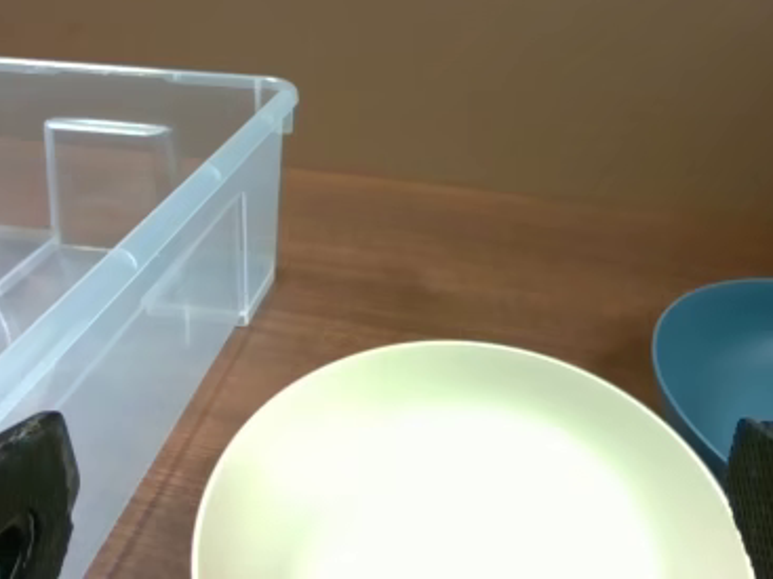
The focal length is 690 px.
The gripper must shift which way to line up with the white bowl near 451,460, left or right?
right
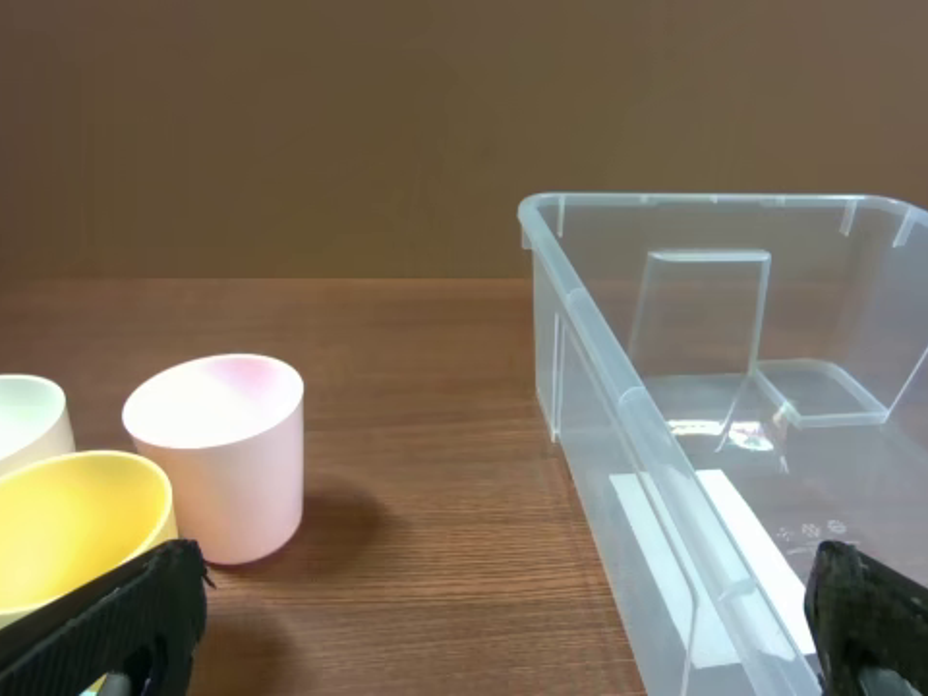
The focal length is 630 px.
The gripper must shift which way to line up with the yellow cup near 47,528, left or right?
left
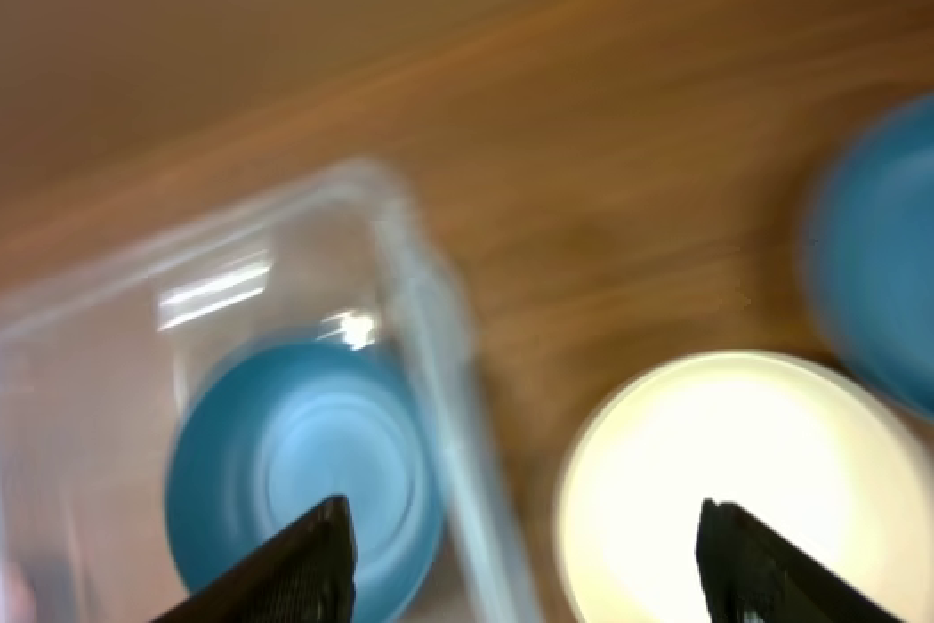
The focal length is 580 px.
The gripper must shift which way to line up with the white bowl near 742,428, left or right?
right
